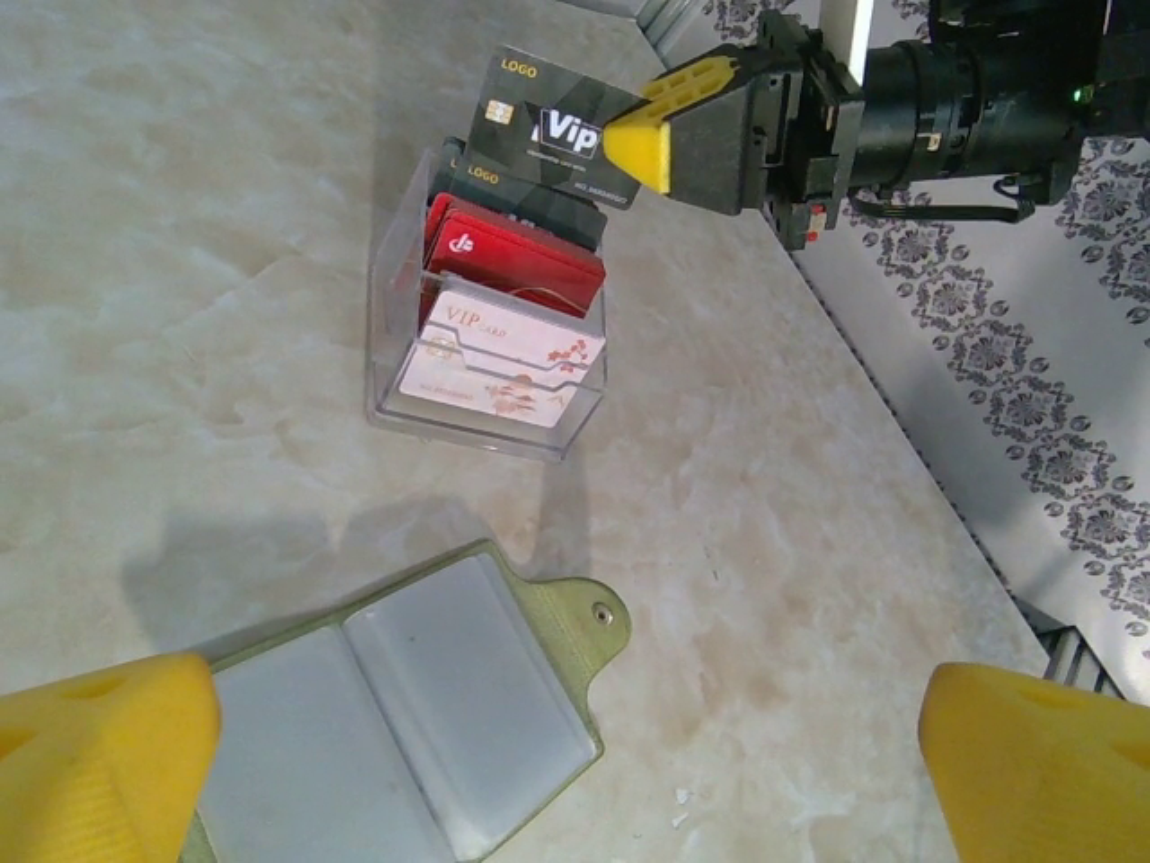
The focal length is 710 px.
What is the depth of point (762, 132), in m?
0.303
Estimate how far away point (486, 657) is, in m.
0.283
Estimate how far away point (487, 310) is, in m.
0.312
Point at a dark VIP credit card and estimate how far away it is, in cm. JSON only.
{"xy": [541, 112], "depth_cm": 31.5}
